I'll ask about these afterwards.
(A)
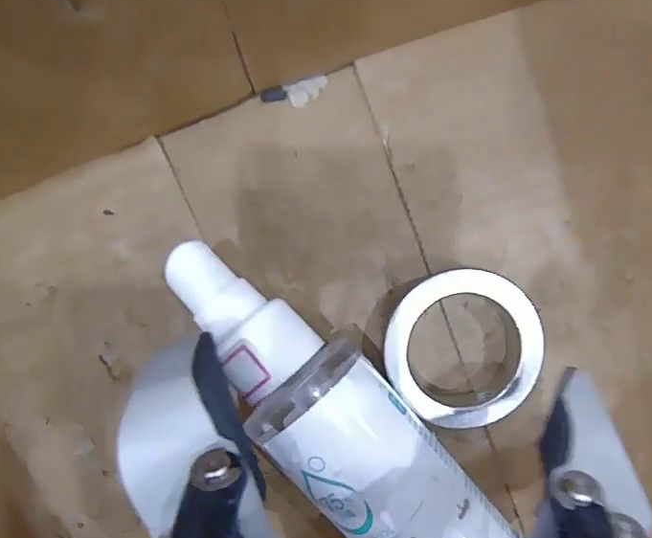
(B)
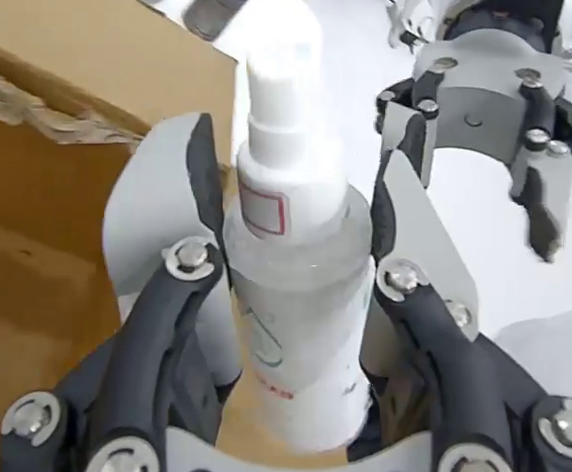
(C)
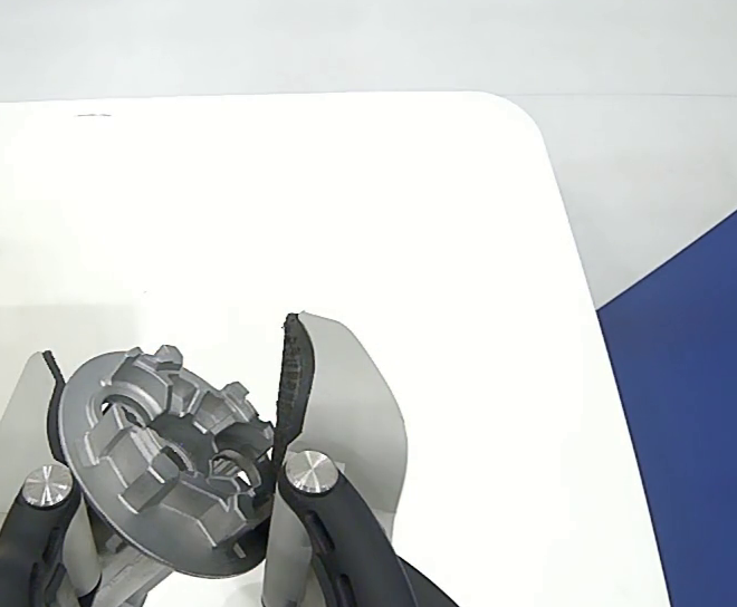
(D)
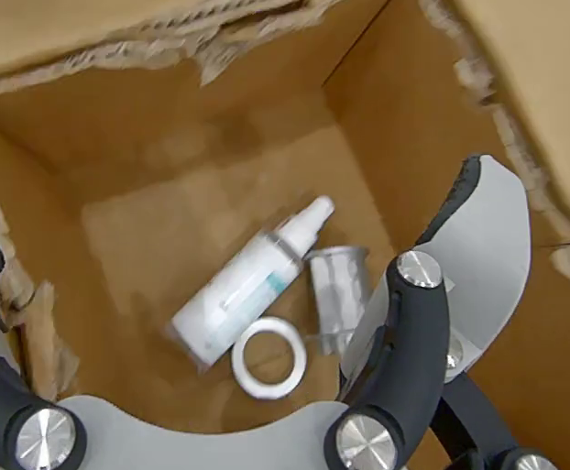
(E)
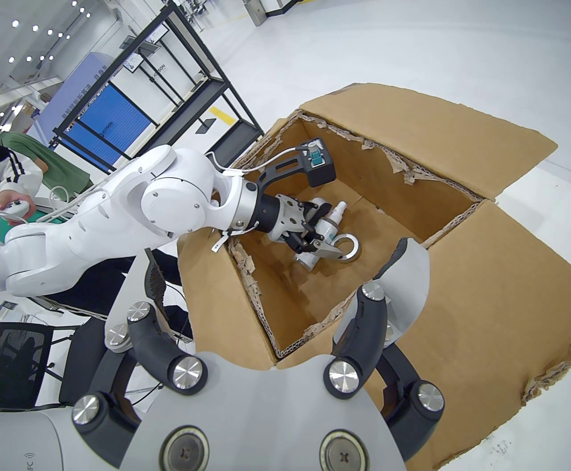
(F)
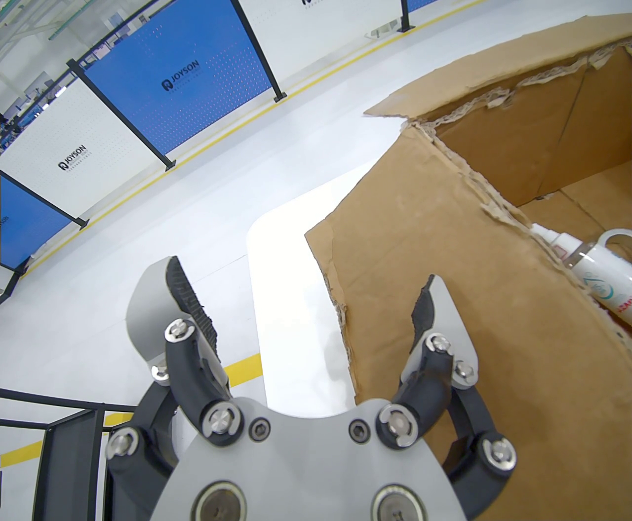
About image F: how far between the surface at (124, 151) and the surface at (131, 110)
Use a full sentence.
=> A straight line from the surface at (124, 151) to the surface at (131, 110) would be 45.6cm long.
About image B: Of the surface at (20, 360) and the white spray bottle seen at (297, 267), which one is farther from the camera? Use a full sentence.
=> Between the white spray bottle seen at (297, 267) and the surface at (20, 360), the object deeper in the scene is the surface at (20, 360).
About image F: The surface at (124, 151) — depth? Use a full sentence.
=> In camera coordinates, the surface at (124, 151) has a depth of 241.4cm.
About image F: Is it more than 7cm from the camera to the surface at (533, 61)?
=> yes
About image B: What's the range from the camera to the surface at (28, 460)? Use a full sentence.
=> The surface at (28, 460) appears at a camera distance of 6.8cm.
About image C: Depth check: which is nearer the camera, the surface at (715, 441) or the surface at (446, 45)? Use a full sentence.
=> Comparing the surface at (715, 441) and the surface at (446, 45), the smaller distance from the camera belongs to the surface at (715, 441).
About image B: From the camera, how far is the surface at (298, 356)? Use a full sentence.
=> The camera depth at the surface at (298, 356) is 14.0cm.
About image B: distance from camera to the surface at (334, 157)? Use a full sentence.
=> The image puts the surface at (334, 157) at a depth of 11.5cm.
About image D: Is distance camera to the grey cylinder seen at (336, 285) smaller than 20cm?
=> no
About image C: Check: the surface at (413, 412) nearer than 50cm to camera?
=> yes
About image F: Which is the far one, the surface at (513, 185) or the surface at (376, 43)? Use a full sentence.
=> Of the surface at (513, 185) and the surface at (376, 43), the camera is farther from the surface at (376, 43).
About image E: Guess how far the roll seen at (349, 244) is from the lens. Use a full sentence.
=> The distance from the camera to the roll seen at (349, 244) is 36.9cm.
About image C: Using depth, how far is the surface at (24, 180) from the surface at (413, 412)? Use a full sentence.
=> The 3D distance between the surface at (24, 180) and the surface at (413, 412) comes to 33.9cm.
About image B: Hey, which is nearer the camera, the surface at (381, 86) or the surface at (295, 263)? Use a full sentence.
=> Looking at the surface at (381, 86) and the surface at (295, 263), the camera sits closer to the surface at (295, 263).
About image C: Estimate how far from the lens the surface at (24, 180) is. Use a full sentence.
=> The surface at (24, 180) is at a depth of 37.2cm.
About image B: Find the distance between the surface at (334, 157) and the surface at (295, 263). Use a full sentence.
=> From the surface at (334, 157) to the surface at (295, 263) it is 2.9cm.
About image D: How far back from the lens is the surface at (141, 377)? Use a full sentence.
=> Measured from the camera, the surface at (141, 377) is 30.6cm away.
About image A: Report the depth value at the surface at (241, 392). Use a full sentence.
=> By my estimate, the surface at (241, 392) is 12.2cm from the camera.
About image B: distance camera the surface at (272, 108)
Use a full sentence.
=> By my estimate, the surface at (272, 108) is 9.9cm from the camera.
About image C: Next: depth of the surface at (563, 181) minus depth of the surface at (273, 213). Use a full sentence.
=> The depth gap between the surface at (273, 213) and the farther surface at (563, 181) is 101.4cm.
